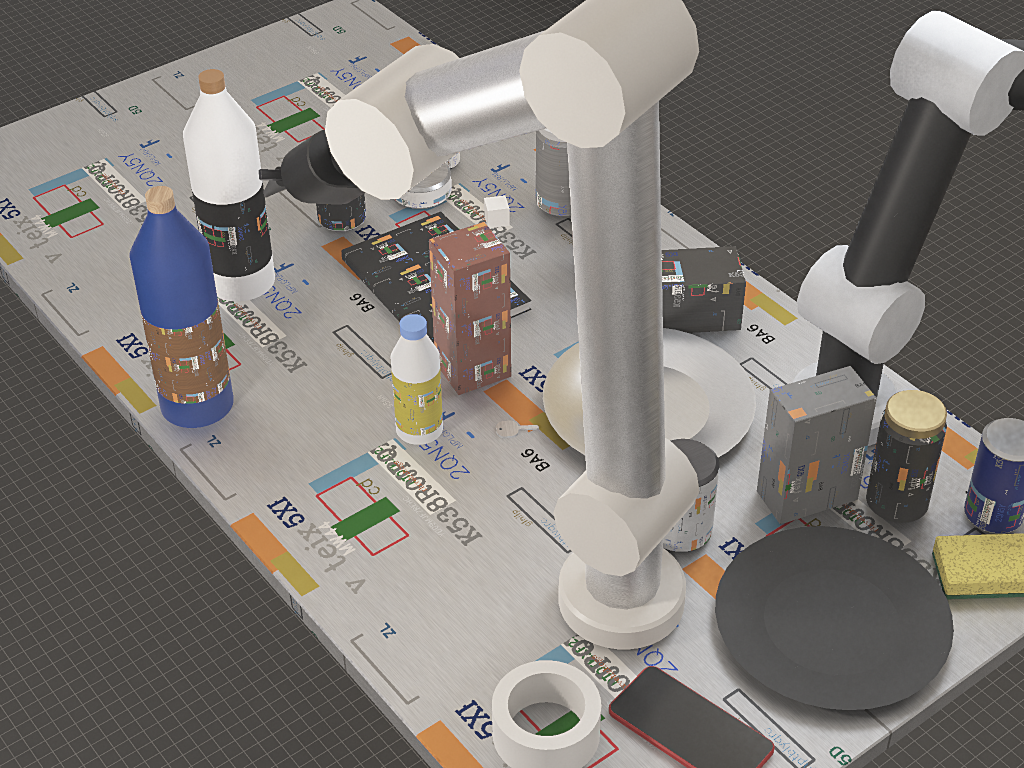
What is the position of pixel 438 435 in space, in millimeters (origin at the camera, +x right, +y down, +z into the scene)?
(-87, 61, 2020)

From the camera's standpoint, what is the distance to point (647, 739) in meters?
1.700

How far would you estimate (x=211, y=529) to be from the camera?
2.948 metres

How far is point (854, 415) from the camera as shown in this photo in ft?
6.031

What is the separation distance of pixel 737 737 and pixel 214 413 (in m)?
0.737

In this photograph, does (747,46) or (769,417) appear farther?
(747,46)

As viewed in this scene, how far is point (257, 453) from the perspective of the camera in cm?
200.4

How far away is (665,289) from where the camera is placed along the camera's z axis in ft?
6.898

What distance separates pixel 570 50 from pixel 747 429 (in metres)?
0.759

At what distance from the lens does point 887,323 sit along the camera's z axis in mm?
1881

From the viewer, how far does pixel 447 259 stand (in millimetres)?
1956

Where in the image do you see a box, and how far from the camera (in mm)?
[471, 306], 1990 mm

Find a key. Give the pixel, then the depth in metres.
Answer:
[512,429], 2.025 metres

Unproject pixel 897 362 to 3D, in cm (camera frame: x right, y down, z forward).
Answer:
(73.0, -4.1, 324.8)

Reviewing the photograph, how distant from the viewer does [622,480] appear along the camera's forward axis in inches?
65.25

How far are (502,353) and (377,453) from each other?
0.647 feet

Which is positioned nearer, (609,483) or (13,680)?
(609,483)

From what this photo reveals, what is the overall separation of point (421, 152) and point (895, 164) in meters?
0.581

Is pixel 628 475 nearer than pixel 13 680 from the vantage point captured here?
Yes
